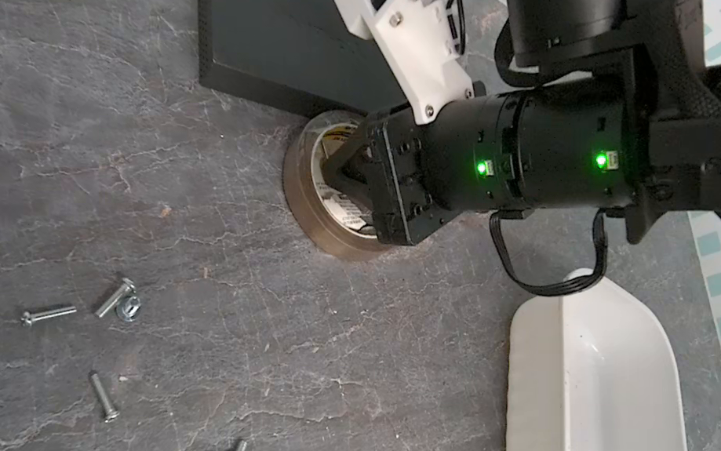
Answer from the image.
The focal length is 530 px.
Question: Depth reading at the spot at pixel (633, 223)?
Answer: 23.8 cm

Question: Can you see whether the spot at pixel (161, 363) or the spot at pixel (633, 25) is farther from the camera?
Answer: The spot at pixel (161, 363)

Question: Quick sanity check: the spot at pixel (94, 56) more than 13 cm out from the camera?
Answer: Yep

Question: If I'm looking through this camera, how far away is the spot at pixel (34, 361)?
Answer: 23.8 cm

